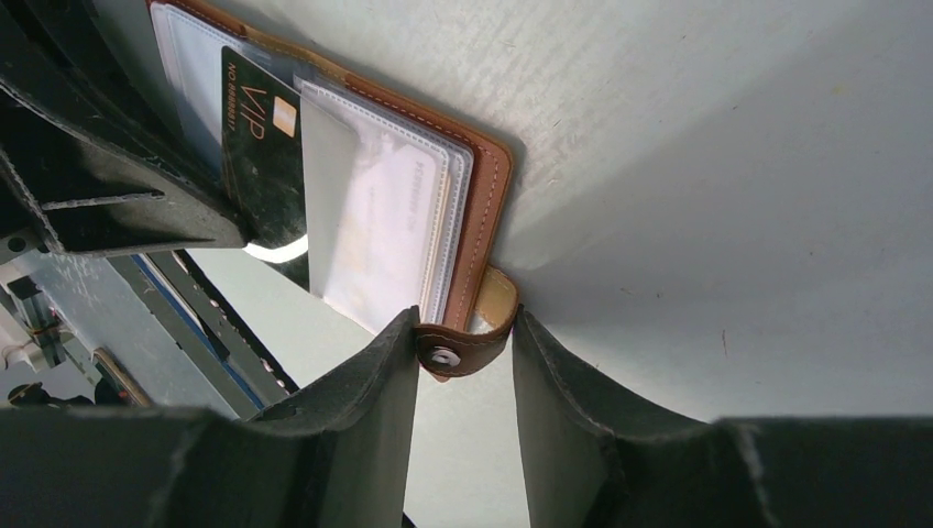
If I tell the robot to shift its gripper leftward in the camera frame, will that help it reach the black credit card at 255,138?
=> yes
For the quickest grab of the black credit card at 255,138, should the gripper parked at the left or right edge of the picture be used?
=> left
